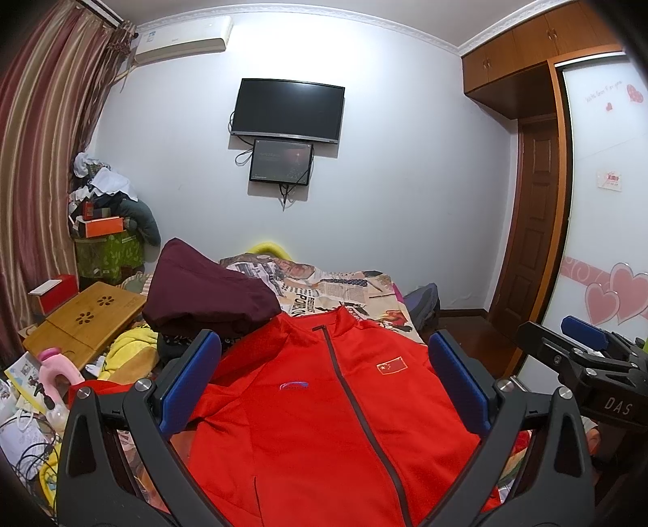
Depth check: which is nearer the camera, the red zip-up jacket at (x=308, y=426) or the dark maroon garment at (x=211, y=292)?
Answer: the red zip-up jacket
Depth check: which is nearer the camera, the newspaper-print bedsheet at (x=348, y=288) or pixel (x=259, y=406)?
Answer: pixel (x=259, y=406)
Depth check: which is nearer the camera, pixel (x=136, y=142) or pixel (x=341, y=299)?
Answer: pixel (x=341, y=299)
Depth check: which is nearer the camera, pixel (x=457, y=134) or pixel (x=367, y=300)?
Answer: pixel (x=367, y=300)
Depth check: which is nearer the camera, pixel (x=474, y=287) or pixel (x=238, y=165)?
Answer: pixel (x=238, y=165)
